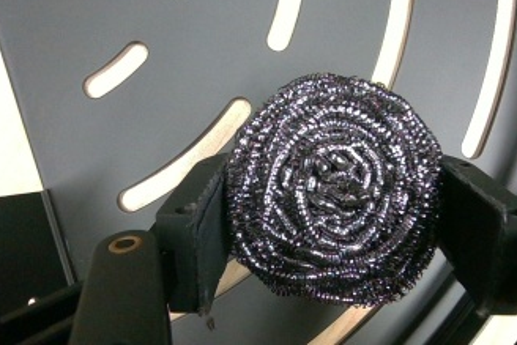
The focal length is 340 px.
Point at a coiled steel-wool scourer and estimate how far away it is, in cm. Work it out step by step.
Position in the image: (334, 163)
Endpoints: (324, 301), (340, 78)
Size in pixels = √((340 − 324)² + (301 − 78)²) = 224 px
True size ≈ 4.9 cm
Distance from the camera = focal length × true size / size in pixels = 340 × 4.9 / 224 = 7.4 cm
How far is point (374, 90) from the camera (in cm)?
7.9
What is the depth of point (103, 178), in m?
0.118
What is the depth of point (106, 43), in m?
0.119
